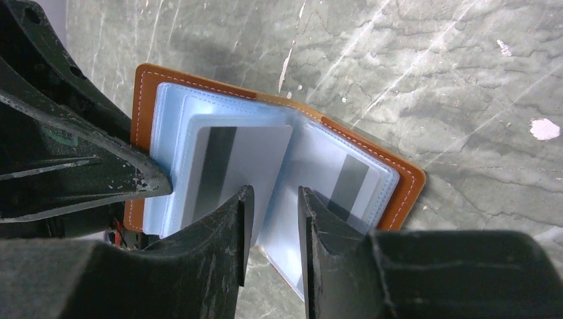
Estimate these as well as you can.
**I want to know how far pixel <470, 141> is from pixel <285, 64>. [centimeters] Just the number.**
10

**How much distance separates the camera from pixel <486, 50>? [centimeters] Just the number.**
10

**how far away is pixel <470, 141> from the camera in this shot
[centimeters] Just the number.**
11

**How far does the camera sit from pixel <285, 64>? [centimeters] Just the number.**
16

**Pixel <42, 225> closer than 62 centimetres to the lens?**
Yes.

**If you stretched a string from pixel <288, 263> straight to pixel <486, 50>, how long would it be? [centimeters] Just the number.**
14

